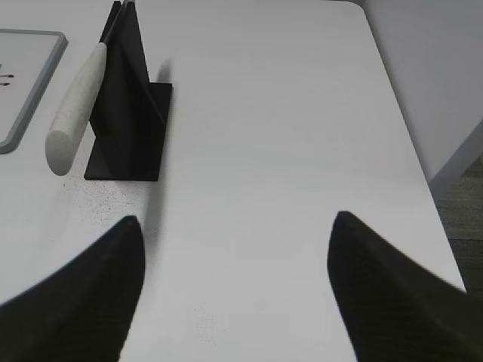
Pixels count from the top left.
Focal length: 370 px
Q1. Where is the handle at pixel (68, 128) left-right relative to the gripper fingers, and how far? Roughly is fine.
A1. 4 inches to the left

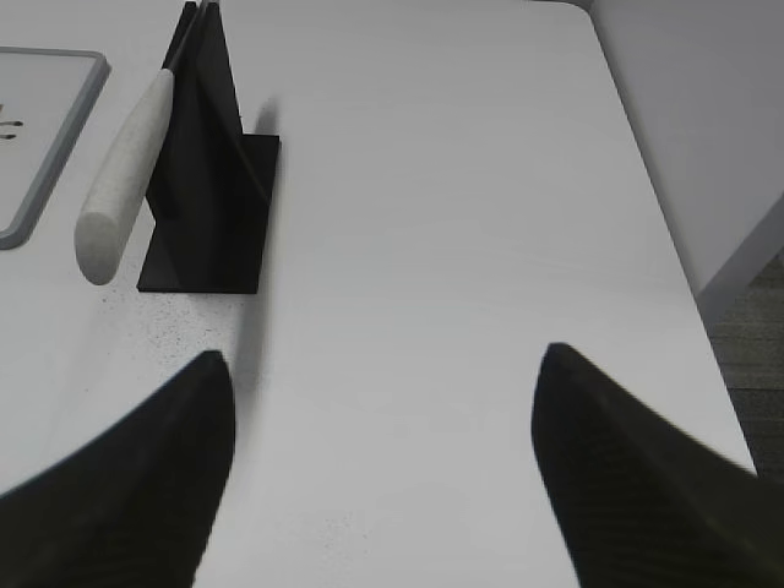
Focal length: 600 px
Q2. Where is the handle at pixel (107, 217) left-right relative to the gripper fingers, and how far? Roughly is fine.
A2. 4 inches to the left

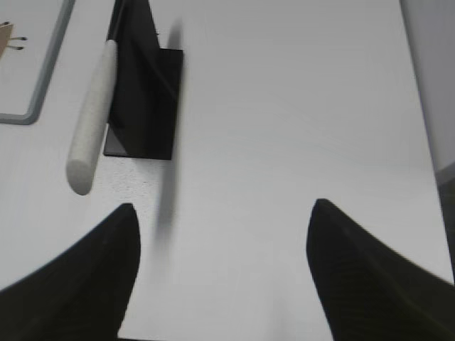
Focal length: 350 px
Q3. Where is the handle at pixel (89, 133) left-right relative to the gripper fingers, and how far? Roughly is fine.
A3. 4 inches to the left

